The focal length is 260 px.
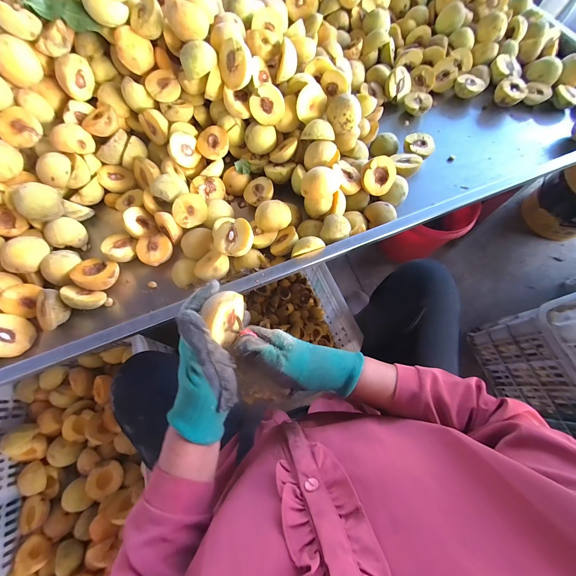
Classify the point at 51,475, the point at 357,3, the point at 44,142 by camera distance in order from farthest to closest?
the point at 357,3 → the point at 51,475 → the point at 44,142

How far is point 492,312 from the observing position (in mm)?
853

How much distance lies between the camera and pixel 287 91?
0.532m

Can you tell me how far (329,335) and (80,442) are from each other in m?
0.668

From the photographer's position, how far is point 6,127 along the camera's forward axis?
47.8cm

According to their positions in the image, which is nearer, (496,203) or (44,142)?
(44,142)

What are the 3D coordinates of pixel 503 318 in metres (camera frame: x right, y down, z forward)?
(0.673, 0.097, 0.808)

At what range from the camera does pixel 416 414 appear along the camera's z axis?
0.294 meters

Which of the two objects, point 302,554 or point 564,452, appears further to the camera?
point 564,452

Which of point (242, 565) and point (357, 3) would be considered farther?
point (357, 3)

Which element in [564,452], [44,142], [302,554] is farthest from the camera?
[44,142]

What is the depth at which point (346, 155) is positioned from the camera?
57.1cm

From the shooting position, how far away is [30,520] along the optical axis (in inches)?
21.58

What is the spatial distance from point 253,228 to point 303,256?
4.57 inches

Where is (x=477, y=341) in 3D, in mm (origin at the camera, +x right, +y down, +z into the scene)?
(623, 174, 848)

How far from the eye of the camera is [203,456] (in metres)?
0.285

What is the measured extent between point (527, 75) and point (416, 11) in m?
0.345

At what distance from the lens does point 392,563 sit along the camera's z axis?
0.569 ft

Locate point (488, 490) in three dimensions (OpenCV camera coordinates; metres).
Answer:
(0.152, 0.153, 0.196)

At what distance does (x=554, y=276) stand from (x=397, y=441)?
116.6 cm

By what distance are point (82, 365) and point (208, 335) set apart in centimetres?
60.9

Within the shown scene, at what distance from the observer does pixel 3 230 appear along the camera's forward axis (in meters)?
0.481

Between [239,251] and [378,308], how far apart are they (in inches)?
11.49
